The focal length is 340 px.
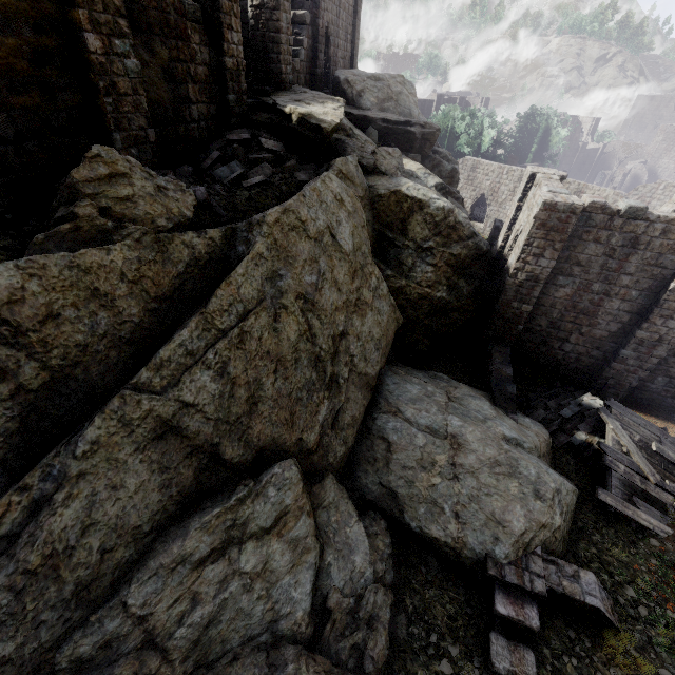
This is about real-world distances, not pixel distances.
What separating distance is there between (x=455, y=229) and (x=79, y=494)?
1341 centimetres

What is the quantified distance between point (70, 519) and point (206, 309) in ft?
11.9

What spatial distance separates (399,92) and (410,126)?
11.9 ft

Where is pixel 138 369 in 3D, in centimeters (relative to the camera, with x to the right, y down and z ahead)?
(-335, 54, 569)

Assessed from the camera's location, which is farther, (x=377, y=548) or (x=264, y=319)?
(x=377, y=548)

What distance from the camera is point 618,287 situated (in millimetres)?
12625

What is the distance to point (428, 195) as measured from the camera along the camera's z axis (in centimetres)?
1286

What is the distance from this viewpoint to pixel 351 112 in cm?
1816

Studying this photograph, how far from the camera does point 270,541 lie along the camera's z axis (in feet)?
20.4

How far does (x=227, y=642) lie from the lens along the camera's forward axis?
5.38 metres

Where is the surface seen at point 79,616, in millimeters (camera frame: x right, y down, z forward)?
(-3414, 3694, 4469)

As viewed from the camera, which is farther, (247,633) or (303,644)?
(303,644)

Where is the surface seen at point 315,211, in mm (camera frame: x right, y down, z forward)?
(-566, -3300, 8836)

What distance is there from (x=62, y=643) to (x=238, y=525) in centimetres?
247

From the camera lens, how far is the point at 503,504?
331 inches

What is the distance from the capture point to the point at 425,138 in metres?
20.0

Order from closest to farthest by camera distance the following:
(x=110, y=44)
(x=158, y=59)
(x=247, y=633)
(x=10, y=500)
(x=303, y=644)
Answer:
1. (x=10, y=500)
2. (x=247, y=633)
3. (x=303, y=644)
4. (x=110, y=44)
5. (x=158, y=59)

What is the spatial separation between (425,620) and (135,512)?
661 cm

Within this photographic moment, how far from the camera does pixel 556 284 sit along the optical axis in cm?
1331

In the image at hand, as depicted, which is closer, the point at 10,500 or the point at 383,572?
the point at 10,500

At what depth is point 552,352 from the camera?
49.1 ft

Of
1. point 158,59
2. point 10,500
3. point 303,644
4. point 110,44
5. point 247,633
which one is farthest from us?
point 158,59

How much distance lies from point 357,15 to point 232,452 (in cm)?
3055
